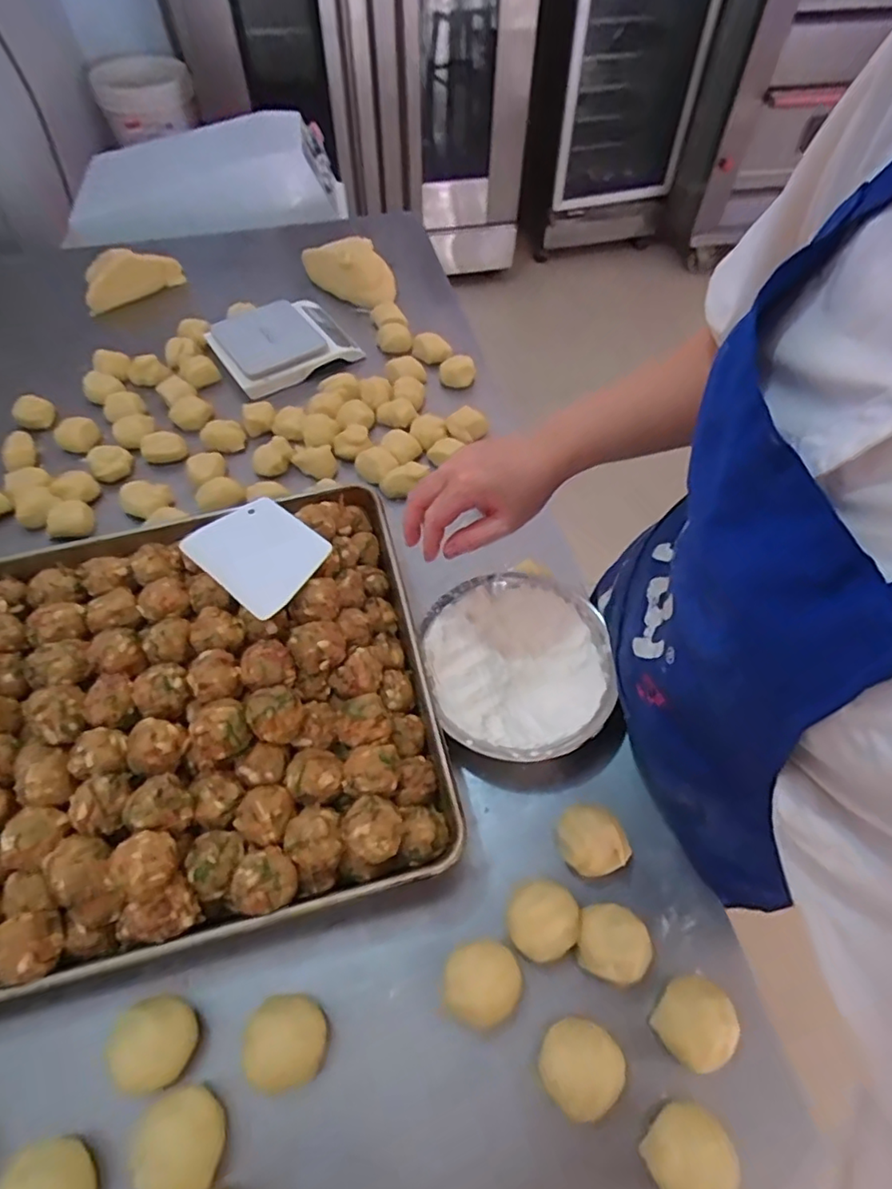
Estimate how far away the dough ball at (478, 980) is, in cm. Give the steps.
Edges: (483, 940), (483, 1031)
Real size ≈ 6.8 cm
Size in the image = 1031 − 940 = 91 px
Focal length ≈ 600 px
Distance from the camera = focal length × real size / size in the image = 600 × 6.8 / 91 = 44.8 cm
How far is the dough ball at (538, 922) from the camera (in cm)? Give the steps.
Edges: (543, 879), (543, 964)
Real size ≈ 6.5 cm
Size in the image = 964 − 879 = 85 px
Distance from the camera = focal length × real size / size in the image = 600 × 6.5 / 85 = 45.9 cm
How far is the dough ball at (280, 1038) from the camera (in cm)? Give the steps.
Edges: (277, 995), (277, 1095)
Real size ≈ 7.1 cm
Size in the image = 1095 − 995 = 100 px
Distance from the camera = focal length × real size / size in the image = 600 × 7.1 / 100 = 42.6 cm
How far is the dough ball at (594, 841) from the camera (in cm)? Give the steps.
Edges: (557, 842), (629, 843)
Real size ≈ 5.9 cm
Size in the image = √((629 − 557)² + (843 − 842)²) = 72 px
Distance from the camera = focal length × real size / size in the image = 600 × 5.9 / 72 = 49.2 cm
